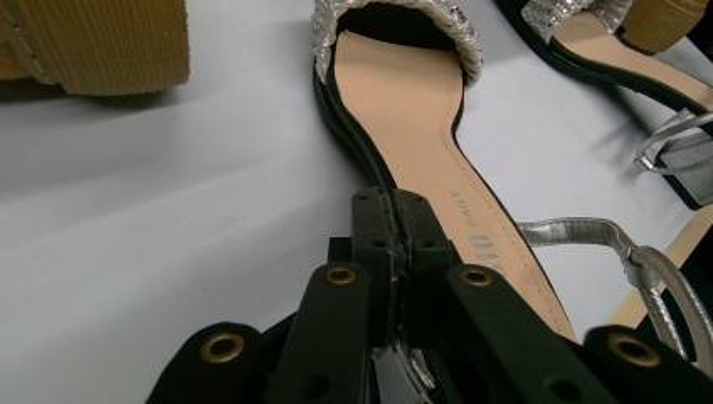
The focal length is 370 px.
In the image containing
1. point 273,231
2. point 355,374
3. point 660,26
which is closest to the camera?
point 355,374

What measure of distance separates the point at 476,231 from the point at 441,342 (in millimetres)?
41

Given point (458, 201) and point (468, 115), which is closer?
point (458, 201)

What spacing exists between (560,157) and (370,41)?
145mm

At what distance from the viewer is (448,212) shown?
112 mm

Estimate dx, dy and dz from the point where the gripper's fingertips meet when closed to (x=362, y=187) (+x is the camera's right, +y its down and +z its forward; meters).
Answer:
(-0.007, -0.014, 0.057)

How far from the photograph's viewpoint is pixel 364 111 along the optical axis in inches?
6.38

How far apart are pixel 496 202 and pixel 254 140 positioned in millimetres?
103

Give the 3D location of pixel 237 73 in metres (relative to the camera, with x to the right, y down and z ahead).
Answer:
(-0.056, -0.061, 0.171)

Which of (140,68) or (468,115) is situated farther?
(468,115)

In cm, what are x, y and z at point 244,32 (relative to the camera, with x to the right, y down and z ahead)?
(-5.7, -8.6, 18.4)

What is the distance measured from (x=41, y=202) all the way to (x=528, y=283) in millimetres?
153

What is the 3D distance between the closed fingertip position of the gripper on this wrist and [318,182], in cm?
5.8

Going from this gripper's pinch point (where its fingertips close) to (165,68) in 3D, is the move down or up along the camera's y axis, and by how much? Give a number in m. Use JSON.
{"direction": "up", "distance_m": 0.051}

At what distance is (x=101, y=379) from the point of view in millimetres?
107

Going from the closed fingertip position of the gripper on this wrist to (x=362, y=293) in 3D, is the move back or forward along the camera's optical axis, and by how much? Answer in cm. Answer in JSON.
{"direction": "back", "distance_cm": 4.7}

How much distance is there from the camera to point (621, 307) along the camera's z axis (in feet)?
0.654

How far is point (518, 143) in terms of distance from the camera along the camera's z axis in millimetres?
227

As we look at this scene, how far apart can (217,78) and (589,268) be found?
0.218 m

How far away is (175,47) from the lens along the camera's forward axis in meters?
0.112

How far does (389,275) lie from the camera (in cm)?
8.1

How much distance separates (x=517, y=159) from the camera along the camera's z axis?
21.9 cm

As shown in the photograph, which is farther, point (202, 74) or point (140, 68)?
point (202, 74)

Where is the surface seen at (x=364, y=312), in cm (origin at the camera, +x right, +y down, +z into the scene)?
(0.1, 1.9, 6.2)

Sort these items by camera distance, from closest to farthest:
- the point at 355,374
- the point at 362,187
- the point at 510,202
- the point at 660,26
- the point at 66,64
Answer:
the point at 355,374 → the point at 66,64 → the point at 362,187 → the point at 510,202 → the point at 660,26

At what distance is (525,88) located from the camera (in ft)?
0.841

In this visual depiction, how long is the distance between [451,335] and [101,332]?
0.349 feet
